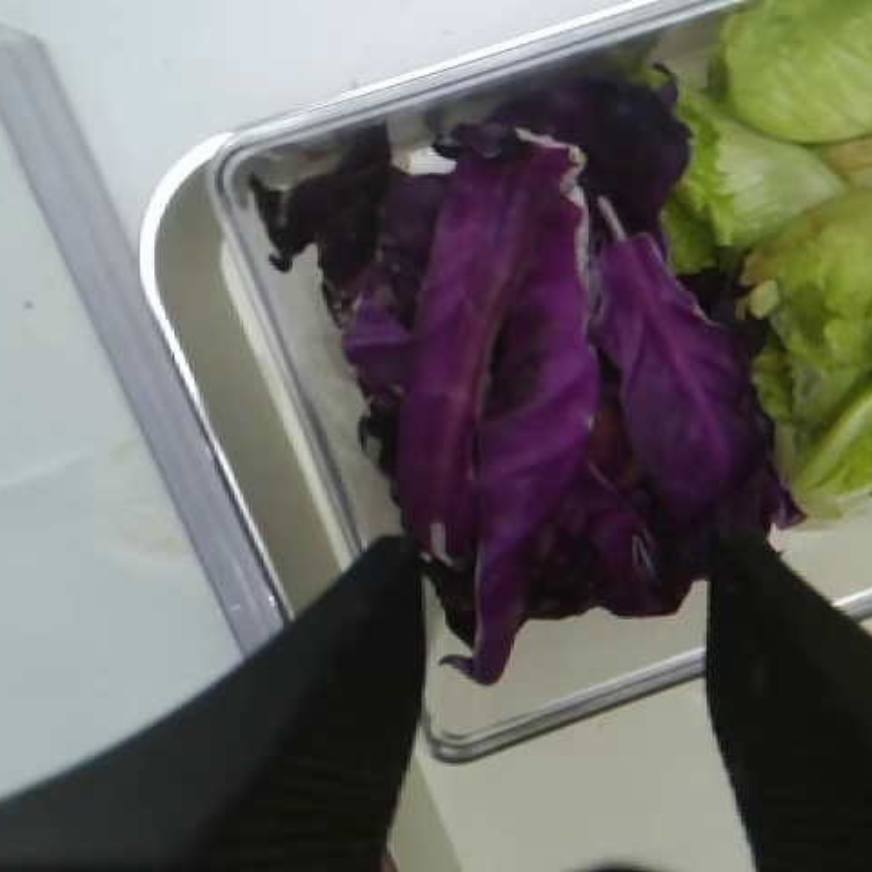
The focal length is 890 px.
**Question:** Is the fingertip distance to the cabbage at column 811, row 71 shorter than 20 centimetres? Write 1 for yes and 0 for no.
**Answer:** 1

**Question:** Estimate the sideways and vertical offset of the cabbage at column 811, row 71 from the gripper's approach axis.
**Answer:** 5.3 centimetres right, 6.5 centimetres up

